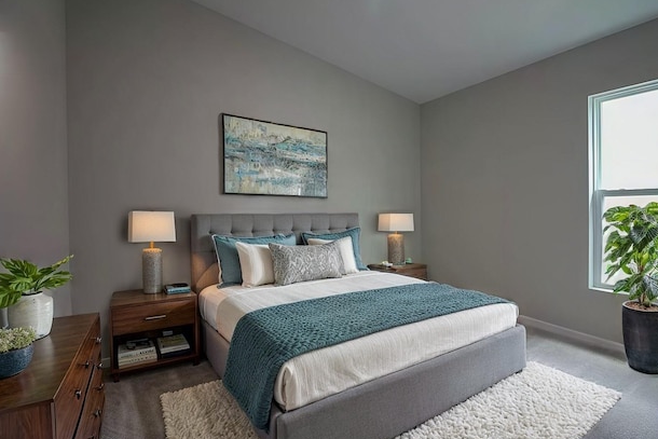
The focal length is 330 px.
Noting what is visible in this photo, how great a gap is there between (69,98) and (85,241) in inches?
45.4

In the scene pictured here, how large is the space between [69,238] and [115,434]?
1554 mm

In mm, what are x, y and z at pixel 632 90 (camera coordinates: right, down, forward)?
(2698, -1152, 2909)

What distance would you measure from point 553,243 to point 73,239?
14.6 feet

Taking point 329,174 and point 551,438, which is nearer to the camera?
point 551,438

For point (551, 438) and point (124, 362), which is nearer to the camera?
point (551, 438)

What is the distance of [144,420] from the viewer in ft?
6.62

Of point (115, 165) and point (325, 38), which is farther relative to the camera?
point (325, 38)

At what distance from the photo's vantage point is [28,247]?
1851 millimetres

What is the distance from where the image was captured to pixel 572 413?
2.01 metres

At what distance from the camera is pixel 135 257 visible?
9.56 feet

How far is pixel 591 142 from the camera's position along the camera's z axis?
314cm

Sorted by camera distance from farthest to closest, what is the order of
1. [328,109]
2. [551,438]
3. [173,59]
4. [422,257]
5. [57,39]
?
[422,257] > [328,109] > [173,59] > [57,39] > [551,438]

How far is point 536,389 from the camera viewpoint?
226cm

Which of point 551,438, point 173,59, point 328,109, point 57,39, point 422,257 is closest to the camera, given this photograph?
point 551,438

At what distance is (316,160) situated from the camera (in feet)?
12.7

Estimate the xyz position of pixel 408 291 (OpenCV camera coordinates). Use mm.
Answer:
(615, 560, 2547)

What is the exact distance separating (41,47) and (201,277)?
2.02 m

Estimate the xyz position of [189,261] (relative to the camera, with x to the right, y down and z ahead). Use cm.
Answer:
(-134, 40, 314)

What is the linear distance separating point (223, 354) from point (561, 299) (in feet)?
10.7

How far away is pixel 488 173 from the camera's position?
13.1 feet

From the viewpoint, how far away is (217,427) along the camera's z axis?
6.24 ft

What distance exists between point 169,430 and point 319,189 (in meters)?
2.69
